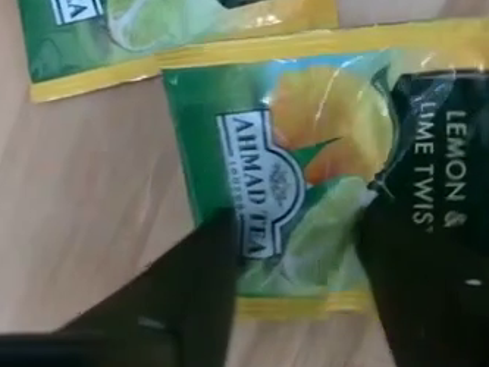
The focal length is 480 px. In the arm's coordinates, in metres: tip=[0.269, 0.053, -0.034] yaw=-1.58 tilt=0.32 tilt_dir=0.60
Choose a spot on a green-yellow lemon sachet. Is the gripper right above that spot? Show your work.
Green-yellow lemon sachet: pixel (332, 119)
Where the gripper would land: (312, 236)
Error right in the picture ≈ 0.005 m
Error up in the picture ≈ 0.027 m
Picture right, in the arm's axes = (cos(yaw), sin(yaw)) = (cos(-1.58), sin(-1.58)) = (-0.009, -1.000)
Picture up, in the arm's axes = (-sin(yaw), cos(yaw)) = (1.000, -0.009)
Move = error right * picture right + error up * picture up = 0.005 * (-0.009, -1.000) + 0.027 * (1.000, -0.009) = (0.027, -0.005) m
Target = tip + move = (0.269, 0.053) + (0.027, -0.005) = (0.296, 0.048) m
Length of the move = sqrt(0.027^2 + (-0.005)^2) = 0.027 m
Lined up (within 0.02 m)? 0.027 >= 0.02, so no
